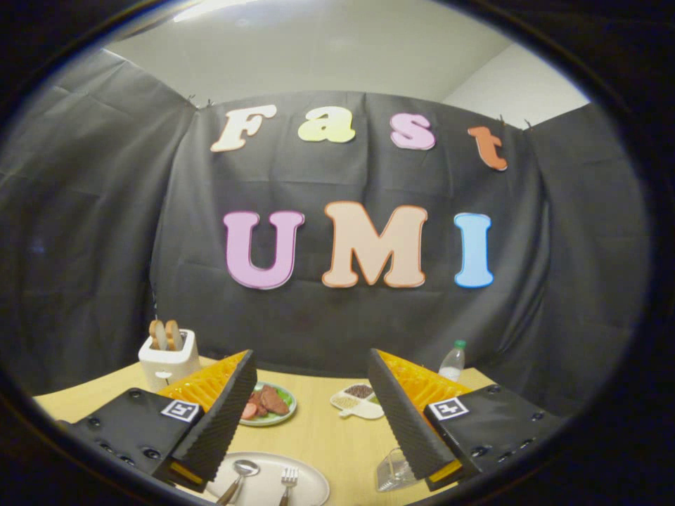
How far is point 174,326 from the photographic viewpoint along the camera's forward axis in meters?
0.444

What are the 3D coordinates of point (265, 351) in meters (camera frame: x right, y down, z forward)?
(-0.255, 0.410, 0.734)

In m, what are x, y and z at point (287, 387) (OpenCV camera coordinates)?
(-0.139, 0.458, 0.562)

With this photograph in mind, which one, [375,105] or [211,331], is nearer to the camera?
[211,331]

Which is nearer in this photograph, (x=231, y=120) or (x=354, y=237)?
(x=354, y=237)

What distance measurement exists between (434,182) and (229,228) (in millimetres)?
824

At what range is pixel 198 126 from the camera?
888 mm

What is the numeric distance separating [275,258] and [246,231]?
167 mm

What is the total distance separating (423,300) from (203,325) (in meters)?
0.832

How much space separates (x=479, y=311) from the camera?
72.8 cm

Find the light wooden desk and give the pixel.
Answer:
[321, 436]

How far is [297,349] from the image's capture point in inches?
28.93

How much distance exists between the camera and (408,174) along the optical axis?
827 mm

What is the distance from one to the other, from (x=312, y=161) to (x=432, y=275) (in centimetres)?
66.6

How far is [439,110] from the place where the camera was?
0.891 metres

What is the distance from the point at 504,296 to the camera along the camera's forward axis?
0.729 m

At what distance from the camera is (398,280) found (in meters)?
0.762

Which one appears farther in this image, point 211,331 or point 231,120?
point 231,120
